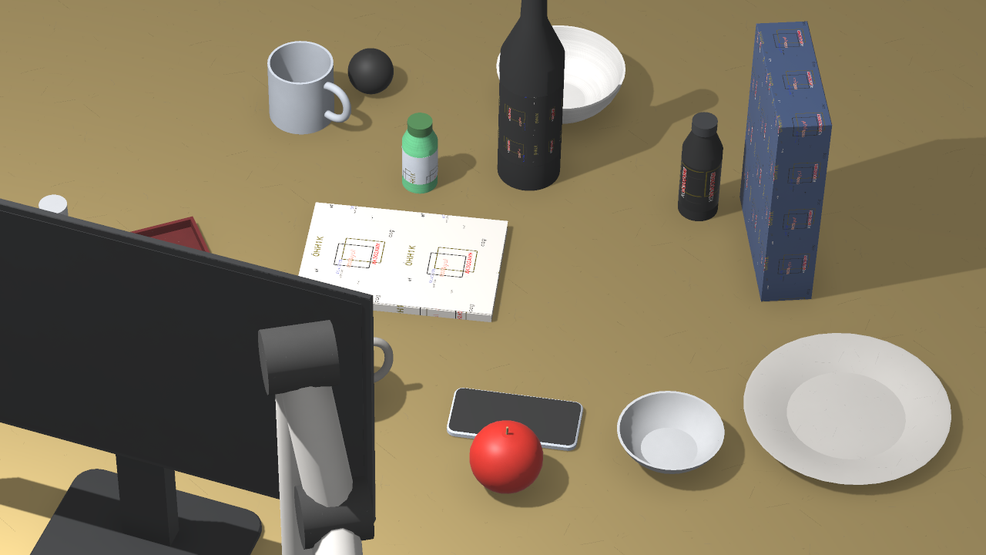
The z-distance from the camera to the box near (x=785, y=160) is 3.71 m.
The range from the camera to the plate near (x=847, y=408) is 3.74 m.
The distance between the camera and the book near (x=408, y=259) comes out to 3.89 m.
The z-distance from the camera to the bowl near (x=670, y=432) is 3.71 m.
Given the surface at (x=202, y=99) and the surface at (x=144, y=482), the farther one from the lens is the surface at (x=202, y=99).
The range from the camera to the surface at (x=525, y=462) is 3.60 m.
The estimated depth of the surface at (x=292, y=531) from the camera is 3.24 m.
